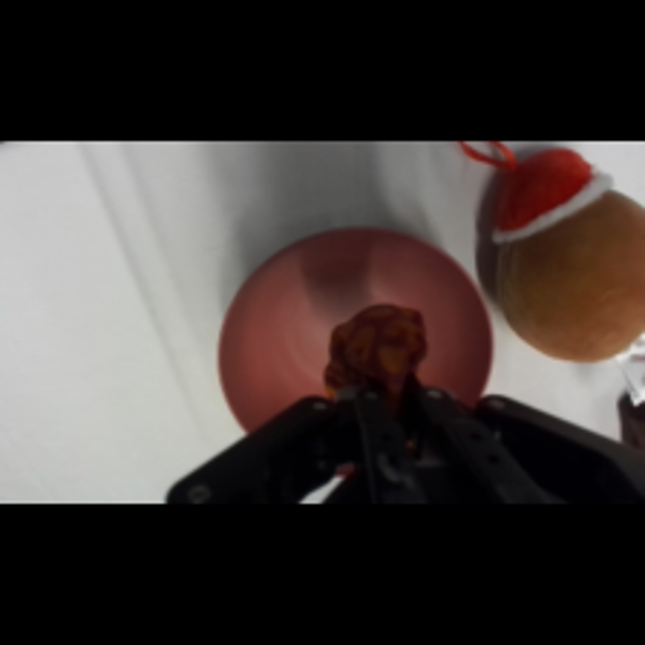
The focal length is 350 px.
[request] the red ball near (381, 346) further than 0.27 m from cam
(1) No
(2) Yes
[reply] 1
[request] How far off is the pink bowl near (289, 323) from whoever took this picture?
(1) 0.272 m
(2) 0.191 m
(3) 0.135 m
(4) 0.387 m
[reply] 1
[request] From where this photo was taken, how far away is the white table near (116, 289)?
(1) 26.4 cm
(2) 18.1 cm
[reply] 1
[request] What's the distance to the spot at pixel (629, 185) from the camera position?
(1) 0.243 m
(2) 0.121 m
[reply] 1
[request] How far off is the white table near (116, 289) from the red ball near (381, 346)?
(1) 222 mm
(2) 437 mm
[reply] 1
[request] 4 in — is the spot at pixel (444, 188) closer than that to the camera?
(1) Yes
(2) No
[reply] 2
